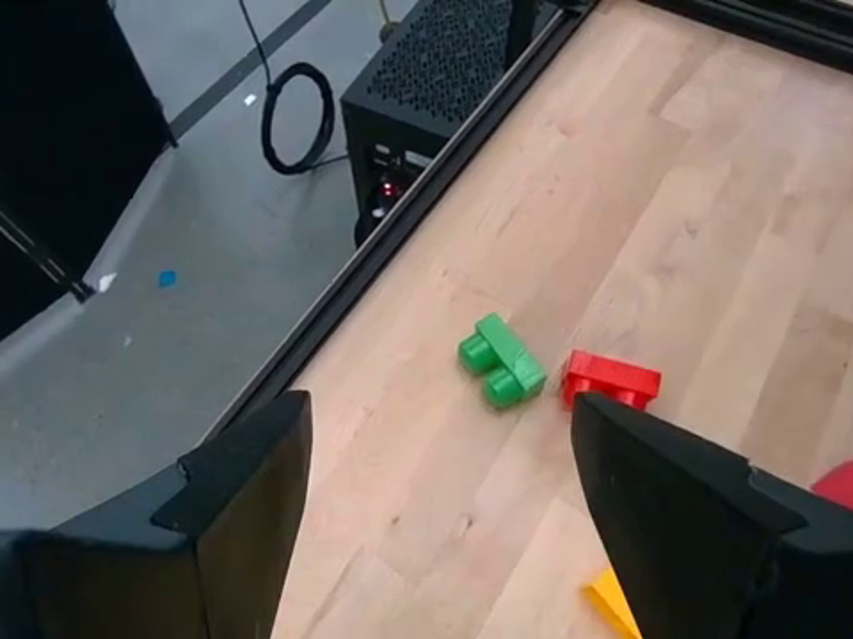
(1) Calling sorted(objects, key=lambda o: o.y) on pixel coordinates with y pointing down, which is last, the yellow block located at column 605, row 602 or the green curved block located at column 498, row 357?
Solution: the yellow block
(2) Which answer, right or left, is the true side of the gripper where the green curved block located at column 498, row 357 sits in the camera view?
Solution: right
